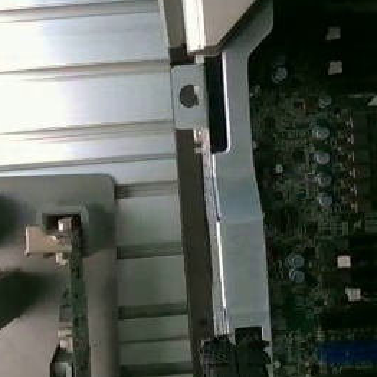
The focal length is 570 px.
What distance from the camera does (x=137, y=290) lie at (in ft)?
1.224

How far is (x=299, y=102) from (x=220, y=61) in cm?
14.1

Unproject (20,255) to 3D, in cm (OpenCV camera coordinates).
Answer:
(-10.8, 4.3, 36.9)

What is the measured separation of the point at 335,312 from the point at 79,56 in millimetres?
231

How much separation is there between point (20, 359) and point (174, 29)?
0.233 metres

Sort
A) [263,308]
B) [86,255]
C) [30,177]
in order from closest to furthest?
[263,308], [86,255], [30,177]

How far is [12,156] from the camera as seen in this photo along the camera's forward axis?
1.226 feet

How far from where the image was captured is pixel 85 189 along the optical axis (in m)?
0.368

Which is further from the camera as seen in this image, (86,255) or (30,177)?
(30,177)

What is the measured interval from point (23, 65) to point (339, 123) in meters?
0.205

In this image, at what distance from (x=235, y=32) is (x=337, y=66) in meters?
0.135

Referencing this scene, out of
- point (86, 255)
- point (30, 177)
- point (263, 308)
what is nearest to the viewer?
point (263, 308)

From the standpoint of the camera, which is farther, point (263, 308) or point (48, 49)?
point (48, 49)

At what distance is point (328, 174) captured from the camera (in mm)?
346

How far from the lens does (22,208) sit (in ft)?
1.210

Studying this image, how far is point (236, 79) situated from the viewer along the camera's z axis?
0.712ft

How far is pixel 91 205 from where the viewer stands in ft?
1.206

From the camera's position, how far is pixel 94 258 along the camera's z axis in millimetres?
368

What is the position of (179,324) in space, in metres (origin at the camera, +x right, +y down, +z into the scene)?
(-0.006, 0.090, 0.373)

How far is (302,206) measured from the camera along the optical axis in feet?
1.150

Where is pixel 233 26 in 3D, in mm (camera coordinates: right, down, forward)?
(16, -59, 205)

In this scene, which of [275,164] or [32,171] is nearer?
[275,164]

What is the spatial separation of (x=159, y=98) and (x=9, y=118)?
9.9cm
